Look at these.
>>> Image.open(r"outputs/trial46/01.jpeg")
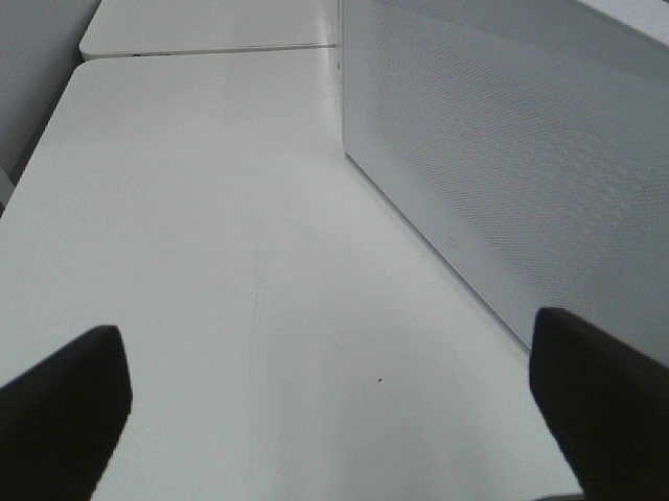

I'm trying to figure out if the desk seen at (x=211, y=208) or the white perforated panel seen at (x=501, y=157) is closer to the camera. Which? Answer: the white perforated panel
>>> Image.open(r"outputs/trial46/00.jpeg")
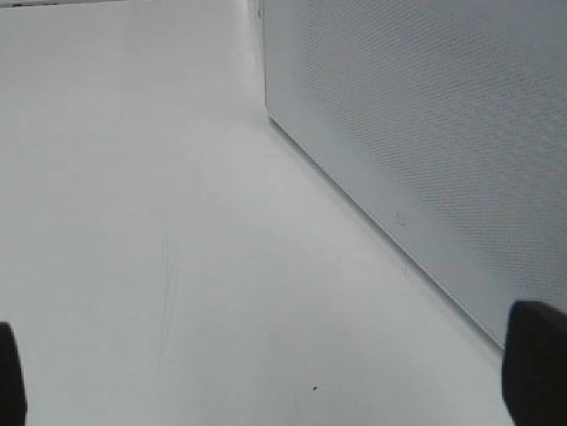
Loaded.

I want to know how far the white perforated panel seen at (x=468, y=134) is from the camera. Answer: around 0.326m
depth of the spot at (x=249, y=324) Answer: around 0.412m
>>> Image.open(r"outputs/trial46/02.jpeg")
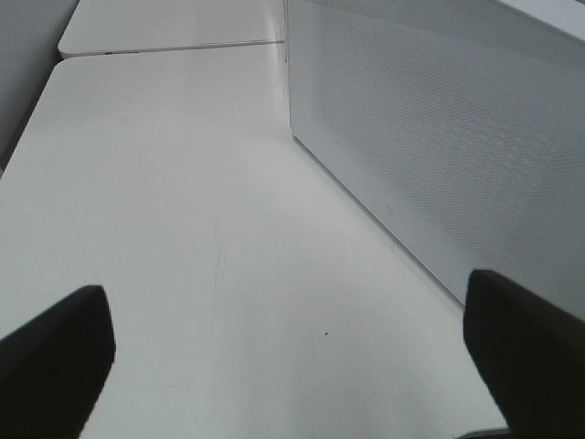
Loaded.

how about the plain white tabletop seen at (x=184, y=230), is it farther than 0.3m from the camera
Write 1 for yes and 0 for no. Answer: 1
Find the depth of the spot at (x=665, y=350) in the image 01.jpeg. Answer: around 0.283m
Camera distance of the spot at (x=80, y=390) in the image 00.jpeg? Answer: around 0.383m
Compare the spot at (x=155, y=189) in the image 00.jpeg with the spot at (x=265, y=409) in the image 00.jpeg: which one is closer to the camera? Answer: the spot at (x=265, y=409) in the image 00.jpeg
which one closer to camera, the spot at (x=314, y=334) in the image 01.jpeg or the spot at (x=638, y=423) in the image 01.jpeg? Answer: the spot at (x=638, y=423) in the image 01.jpeg
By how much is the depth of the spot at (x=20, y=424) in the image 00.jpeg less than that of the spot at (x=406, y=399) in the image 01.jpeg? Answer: 0.260m
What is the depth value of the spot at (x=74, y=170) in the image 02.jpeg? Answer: around 0.523m
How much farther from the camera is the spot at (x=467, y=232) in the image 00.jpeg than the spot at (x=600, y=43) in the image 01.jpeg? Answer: 0.123m
